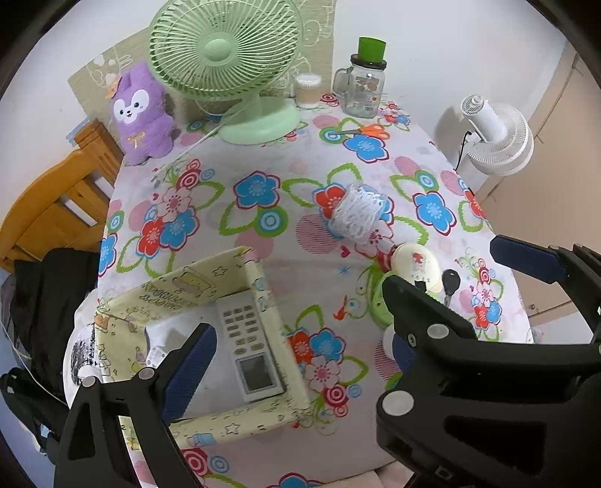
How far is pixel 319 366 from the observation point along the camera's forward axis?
0.248 metres

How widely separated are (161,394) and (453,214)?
0.425 metres

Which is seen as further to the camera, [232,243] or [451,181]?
[451,181]

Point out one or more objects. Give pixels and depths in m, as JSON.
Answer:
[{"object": "pale yellow storage box", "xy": [271, 327], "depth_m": 0.175}, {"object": "white remote control", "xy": [248, 349], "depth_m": 0.229}, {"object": "black key", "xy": [450, 283], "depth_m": 0.278}]

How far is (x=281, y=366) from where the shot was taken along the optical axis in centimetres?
16.4

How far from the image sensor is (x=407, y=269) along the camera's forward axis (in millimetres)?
273

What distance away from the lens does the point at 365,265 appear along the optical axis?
0.294m

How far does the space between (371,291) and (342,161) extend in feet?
0.748

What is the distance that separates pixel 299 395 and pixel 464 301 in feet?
0.876

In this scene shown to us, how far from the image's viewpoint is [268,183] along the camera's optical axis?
34.8 centimetres

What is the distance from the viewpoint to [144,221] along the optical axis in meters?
0.329

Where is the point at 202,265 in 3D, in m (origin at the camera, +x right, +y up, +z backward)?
(-0.090, -0.003, -0.194)

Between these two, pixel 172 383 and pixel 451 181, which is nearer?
pixel 172 383

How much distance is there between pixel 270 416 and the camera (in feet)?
0.491

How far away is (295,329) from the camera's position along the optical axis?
0.265m

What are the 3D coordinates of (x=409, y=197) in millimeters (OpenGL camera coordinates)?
(174, 106, -337)

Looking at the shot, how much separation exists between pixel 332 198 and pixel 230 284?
0.197 metres
